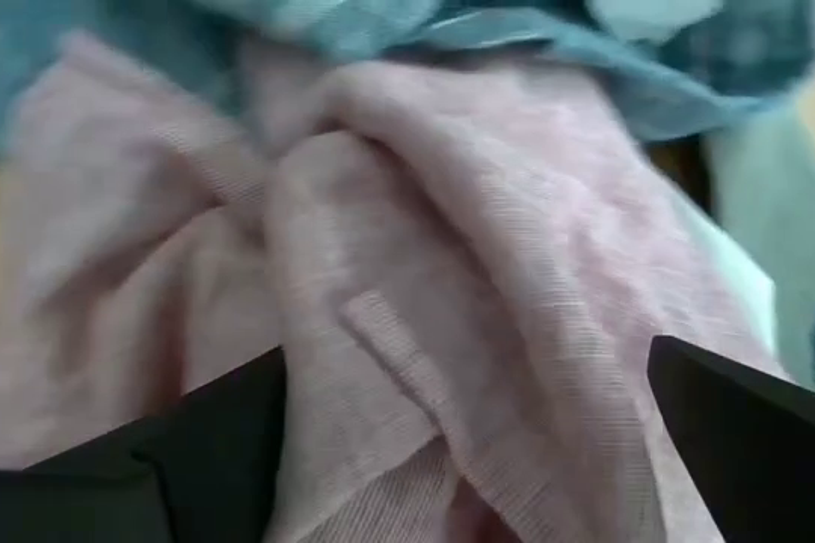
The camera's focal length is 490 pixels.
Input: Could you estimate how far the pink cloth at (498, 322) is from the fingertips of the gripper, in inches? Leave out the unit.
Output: 0.3
